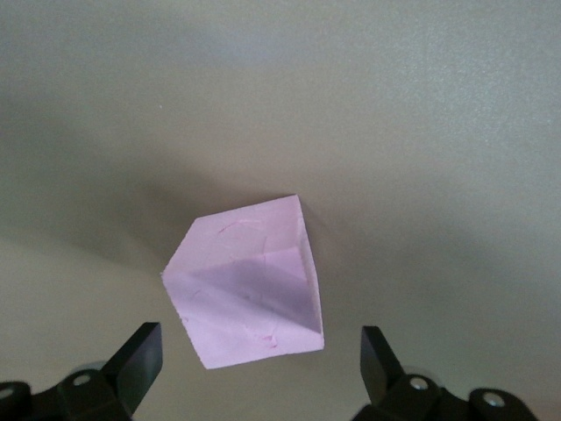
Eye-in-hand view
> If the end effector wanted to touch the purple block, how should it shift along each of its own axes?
left 0.01 m, up 0.04 m and back 0.02 m
